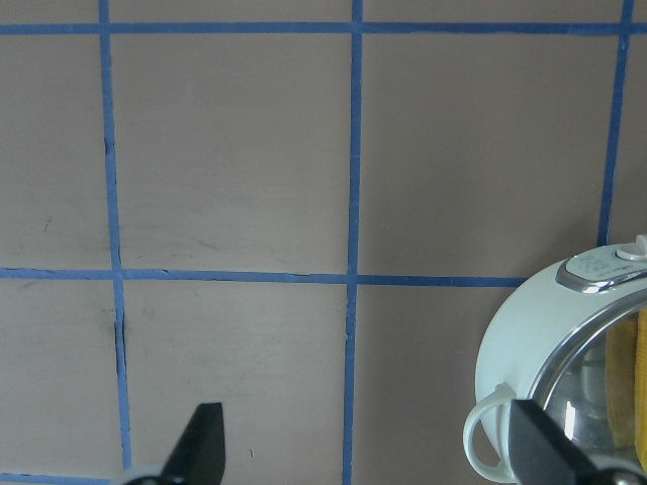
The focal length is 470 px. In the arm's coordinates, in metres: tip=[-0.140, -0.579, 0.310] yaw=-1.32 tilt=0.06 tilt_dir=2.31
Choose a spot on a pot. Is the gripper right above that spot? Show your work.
Pot: at (525, 324)
Spot straight below the gripper: (356, 260)
Gap right in the picture ~ 0.134 m
Gap up in the picture ~ -0.037 m
Picture right, in the arm's axes = (cos(yaw), sin(yaw)) = (cos(-1.32), sin(-1.32)) = (0.248, -0.969)
Picture up, in the arm's axes = (-sin(yaw), cos(yaw)) = (0.969, 0.248)
Move = gap right * picture right + gap up * picture up = 0.134 * (0.248, -0.969) + (-0.037) * (0.969, 0.248) = (-0.003, -0.139) m
New position = tip + move = (-0.140, -0.579) + (-0.003, -0.139) = (-0.143, -0.718) m
Distance to move = sqrt((-0.003)**2 + (-0.139)**2) = 0.139 m
Lined up (within 0.02 m)? 0.139 >= 0.02, so no
